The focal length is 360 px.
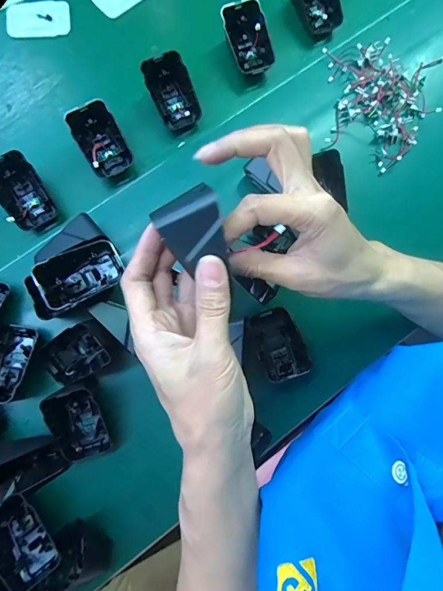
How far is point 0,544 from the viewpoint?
12.28 inches

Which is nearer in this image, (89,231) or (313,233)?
(313,233)

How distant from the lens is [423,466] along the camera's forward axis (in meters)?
0.18

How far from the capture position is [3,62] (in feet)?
1.34

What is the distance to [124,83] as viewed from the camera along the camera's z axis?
41.1 centimetres

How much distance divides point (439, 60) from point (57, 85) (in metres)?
0.44

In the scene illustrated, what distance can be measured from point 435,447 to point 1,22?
0.59 meters

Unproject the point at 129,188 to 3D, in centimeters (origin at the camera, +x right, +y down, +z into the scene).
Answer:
(-9.7, -11.3, 38.2)

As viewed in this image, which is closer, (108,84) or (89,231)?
(89,231)

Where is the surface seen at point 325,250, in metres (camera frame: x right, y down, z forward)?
(0.065, -0.028, 0.223)

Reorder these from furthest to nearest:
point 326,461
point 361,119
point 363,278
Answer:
point 361,119
point 363,278
point 326,461

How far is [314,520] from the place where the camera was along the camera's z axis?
196 mm

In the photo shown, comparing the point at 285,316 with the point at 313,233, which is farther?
the point at 285,316

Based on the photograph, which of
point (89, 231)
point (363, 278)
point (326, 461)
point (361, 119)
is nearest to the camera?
point (326, 461)

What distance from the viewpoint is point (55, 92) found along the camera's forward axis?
407mm

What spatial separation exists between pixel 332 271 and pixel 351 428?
9.7 cm

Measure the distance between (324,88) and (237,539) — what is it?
1.430ft

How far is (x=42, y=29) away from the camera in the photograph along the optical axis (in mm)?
416

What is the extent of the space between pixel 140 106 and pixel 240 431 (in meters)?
0.36

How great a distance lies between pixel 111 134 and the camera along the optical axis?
37.2cm

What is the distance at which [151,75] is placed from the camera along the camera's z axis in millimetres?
370

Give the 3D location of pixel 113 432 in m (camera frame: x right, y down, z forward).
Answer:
(-0.098, 0.125, 0.334)

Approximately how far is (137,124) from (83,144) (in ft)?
0.24
